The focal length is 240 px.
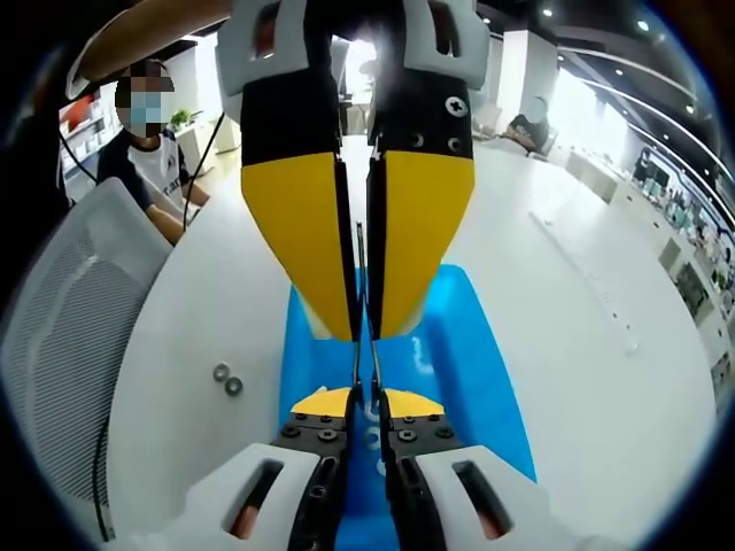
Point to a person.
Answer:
[144, 150]

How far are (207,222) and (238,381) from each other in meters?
0.27

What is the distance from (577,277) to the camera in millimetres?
245

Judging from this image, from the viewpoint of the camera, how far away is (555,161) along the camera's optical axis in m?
1.97

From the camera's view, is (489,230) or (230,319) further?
(489,230)

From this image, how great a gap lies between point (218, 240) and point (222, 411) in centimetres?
22.0

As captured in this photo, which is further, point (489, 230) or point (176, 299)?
point (489, 230)

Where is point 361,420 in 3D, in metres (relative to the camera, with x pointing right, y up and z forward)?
(-0.006, -0.091, 0.139)

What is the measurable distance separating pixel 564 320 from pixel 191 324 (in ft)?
1.24

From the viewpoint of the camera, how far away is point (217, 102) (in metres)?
2.54

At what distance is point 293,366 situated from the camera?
12.8 cm

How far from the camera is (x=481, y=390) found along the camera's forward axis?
129mm

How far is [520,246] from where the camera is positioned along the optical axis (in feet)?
0.93

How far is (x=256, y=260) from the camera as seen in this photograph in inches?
9.68

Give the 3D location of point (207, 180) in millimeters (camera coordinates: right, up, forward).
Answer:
(-1881, 1157, 2176)

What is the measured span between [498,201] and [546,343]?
11.12 inches

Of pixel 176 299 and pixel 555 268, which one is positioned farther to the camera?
pixel 555 268

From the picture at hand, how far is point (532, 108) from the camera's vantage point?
225.6 cm
